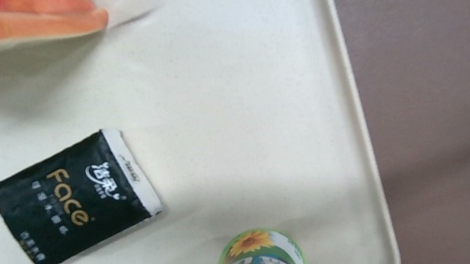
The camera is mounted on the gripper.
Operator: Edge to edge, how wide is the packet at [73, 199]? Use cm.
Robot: 5.1 cm
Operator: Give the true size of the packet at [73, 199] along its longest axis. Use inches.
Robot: 2.9 in
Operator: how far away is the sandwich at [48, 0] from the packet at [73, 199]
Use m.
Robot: 0.096 m
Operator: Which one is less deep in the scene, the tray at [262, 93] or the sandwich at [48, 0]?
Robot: the sandwich
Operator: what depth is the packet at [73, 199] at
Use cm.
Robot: 18.9 cm
